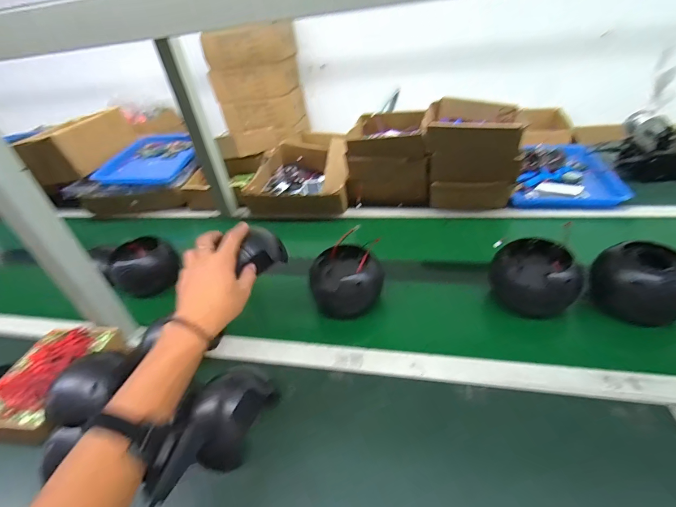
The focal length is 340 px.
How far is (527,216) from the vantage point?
0.82 m

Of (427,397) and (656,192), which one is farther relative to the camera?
(656,192)

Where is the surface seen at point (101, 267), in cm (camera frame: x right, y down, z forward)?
(-51.4, 3.1, 75.0)

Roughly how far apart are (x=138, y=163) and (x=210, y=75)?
1249 millimetres

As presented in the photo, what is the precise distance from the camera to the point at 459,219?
829 mm

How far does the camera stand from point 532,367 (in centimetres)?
48.6

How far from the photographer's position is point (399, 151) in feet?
2.66

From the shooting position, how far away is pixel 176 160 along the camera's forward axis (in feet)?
3.64

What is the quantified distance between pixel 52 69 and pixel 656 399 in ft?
9.25

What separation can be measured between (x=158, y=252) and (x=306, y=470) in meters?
0.51

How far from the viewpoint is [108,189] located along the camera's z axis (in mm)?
1007

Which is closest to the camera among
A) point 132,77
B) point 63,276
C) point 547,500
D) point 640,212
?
point 547,500

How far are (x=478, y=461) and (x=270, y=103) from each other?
214.8 centimetres

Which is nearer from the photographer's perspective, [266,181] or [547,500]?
[547,500]

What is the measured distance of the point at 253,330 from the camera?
42.90 inches

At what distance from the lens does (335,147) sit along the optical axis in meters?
0.99

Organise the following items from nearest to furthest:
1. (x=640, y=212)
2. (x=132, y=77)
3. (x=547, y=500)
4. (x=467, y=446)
(x=547, y=500) → (x=467, y=446) → (x=640, y=212) → (x=132, y=77)

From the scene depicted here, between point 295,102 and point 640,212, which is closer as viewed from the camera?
point 640,212

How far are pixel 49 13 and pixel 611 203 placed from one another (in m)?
1.28

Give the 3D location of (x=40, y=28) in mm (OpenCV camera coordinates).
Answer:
(-641, -485, 740)

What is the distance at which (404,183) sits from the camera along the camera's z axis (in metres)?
0.86

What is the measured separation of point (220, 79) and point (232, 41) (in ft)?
0.74

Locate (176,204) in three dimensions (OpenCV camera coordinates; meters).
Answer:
(-0.473, -0.145, 1.007)
